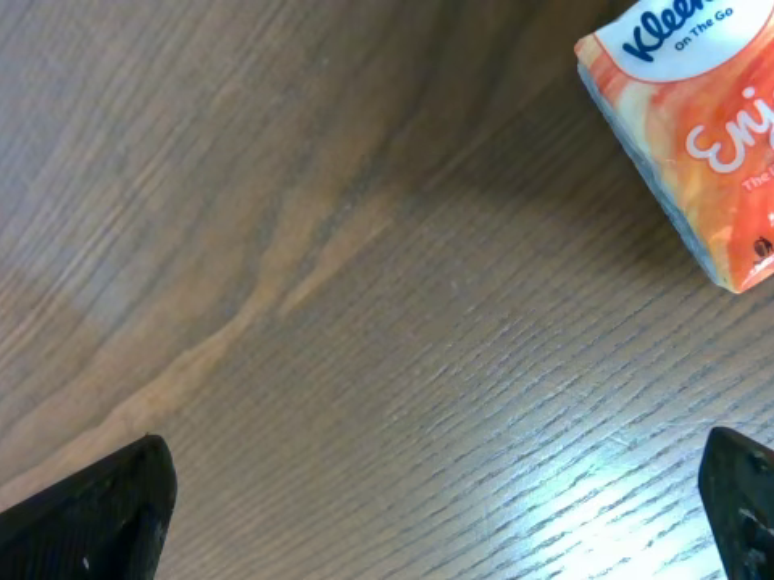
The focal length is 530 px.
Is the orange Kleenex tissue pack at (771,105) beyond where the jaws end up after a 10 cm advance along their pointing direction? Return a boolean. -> false
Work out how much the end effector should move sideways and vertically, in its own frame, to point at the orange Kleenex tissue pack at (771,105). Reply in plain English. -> Aligning the claw with the orange Kleenex tissue pack at (771,105) in the gripper frame takes 73 mm right and 61 mm up.
